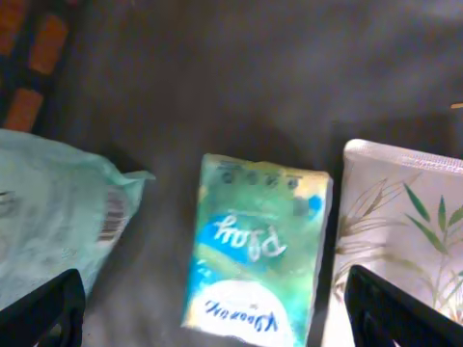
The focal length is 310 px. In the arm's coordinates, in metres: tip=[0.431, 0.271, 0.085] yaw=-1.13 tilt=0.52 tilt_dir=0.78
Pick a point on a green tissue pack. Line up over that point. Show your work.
Green tissue pack: pixel (259, 252)
Where the gripper would land: (228, 262)
Gap right in the picture ≈ 0.012 m
Gap up in the picture ≈ 0.005 m
Picture right, in the arm's axes = (cos(yaw), sin(yaw)) = (cos(-1.13), sin(-1.13)) = (0.427, -0.904)
Picture up, in the arm's axes = (-sin(yaw), cos(yaw)) = (0.904, 0.427)
Move = gap right × picture right + gap up × picture up = 0.012 × (0.427, -0.904) + 0.005 × (0.904, 0.427) = (0.010, -0.009) m
New position = tip + move = (0.431, 0.271) + (0.010, -0.009) = (0.441, 0.262) m
Length of the move = √(0.010² + (-0.009)²) = 0.013 m
Lined up before the move (within 0.02 m)? 0.013 < 0.02, so yes
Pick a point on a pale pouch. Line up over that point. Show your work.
Pale pouch: pixel (33, 231)
Where the gripper would land: (228, 262)
Gap right in the picture ≈ -0.071 m
Gap up in the picture ≈ 0.012 m
Picture right, in the arm's axes = (cos(yaw), sin(yaw)) = (cos(-1.13), sin(-1.13)) = (0.427, -0.904)
Picture up, in the arm's axes = (-sin(yaw), cos(yaw)) = (0.904, 0.427)
Move = gap right × picture right + gap up × picture up = -0.071 × (0.427, -0.904) + 0.012 × (0.904, 0.427) = (-0.019, 0.069) m
New position = tip + move = (0.431, 0.271) + (-0.019, 0.069) = (0.412, 0.340) m
Length of the move = √((-0.019)² + 0.069²) = 0.072 m
Lined up before the move (within 0.02 m)? 0.072 ≥ 0.02, so no
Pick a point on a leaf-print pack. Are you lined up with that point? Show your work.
Leaf-print pack: pixel (418, 240)
Where the gripper would land: (228, 262)
Gap right in the picture ≈ 0.070 m
Gap up in the picture ≈ 0.011 m
Picture right, in the arm's axes = (cos(yaw), sin(yaw)) = (cos(-1.13), sin(-1.13)) = (0.427, -0.904)
Picture up, in the arm's axes = (-sin(yaw), cos(yaw)) = (0.904, 0.427)
Move = gap right × picture right + gap up × picture up = 0.070 × (0.427, -0.904) + 0.011 × (0.904, 0.427) = (0.040, -0.059) m
New position = tip + move = (0.431, 0.271) + (0.040, -0.059) = (0.471, 0.212) m
Length of the move = √(0.040² + (-0.059)²) = 0.071 m
Lined up (within 0.02 m)? 0.071 ≥ 0.02, so no
